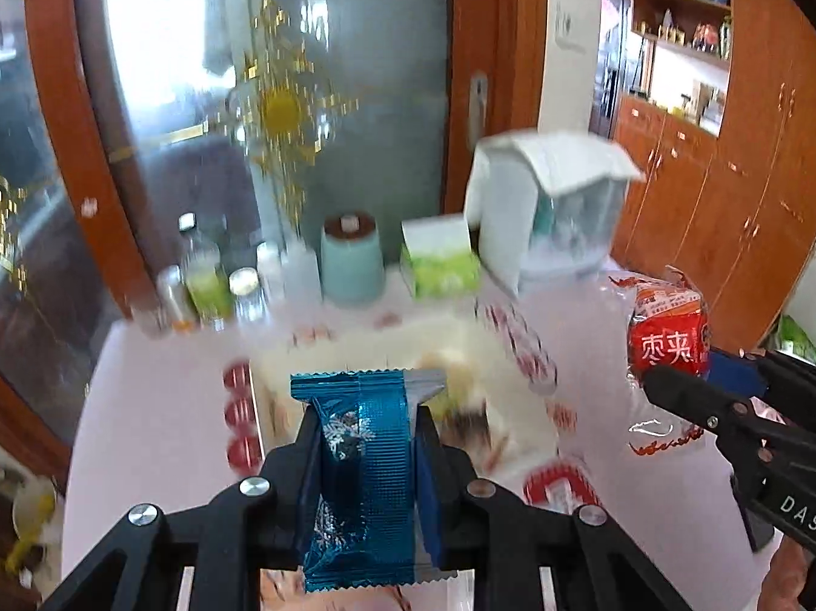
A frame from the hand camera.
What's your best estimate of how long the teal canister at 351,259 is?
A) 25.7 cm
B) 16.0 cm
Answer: B) 16.0 cm
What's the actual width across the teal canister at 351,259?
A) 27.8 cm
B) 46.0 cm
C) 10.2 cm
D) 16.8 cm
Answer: C) 10.2 cm
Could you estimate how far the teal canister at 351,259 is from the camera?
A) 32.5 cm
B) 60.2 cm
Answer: B) 60.2 cm
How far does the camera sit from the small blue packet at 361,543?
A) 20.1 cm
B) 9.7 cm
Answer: B) 9.7 cm
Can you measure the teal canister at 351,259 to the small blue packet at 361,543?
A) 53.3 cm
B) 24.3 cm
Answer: A) 53.3 cm
